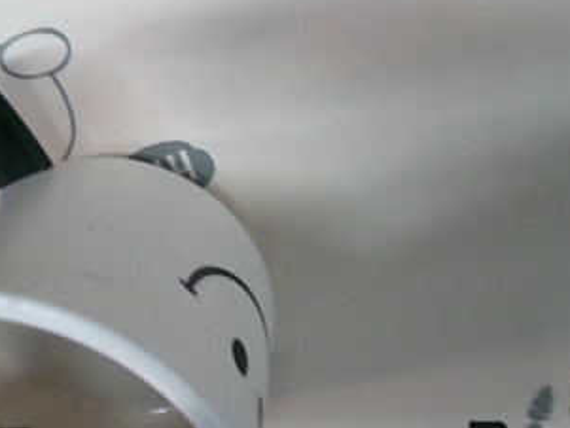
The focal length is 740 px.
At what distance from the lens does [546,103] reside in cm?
18.6

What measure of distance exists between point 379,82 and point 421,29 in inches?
0.66

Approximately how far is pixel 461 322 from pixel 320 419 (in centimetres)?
5.2

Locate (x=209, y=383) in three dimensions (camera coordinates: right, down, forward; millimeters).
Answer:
(-13, 28, 126)

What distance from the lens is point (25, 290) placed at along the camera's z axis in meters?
0.119

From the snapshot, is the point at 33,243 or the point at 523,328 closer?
the point at 33,243

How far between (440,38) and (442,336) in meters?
0.085

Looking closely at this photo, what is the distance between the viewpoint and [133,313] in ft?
0.408

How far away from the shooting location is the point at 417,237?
20.2 cm

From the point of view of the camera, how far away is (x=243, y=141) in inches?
7.59

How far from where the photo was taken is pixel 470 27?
18.0cm

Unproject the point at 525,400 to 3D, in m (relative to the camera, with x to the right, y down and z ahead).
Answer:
(0.072, 0.055, 0.220)

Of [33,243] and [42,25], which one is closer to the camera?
[33,243]

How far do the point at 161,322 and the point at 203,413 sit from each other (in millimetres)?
17

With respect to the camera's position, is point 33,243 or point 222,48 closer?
point 33,243

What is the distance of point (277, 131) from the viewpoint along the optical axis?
0.192 meters

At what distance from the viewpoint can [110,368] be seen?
21.5 centimetres

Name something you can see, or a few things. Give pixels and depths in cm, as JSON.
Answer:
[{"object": "cup", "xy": [125, 269], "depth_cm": 13.6}]
